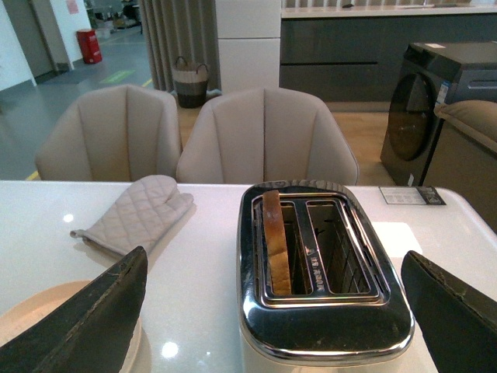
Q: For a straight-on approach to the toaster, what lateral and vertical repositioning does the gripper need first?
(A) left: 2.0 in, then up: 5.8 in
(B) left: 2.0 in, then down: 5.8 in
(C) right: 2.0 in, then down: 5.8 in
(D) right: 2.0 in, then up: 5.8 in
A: C
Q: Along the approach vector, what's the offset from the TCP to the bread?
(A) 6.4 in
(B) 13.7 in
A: A
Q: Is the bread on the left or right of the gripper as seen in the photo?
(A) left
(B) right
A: B
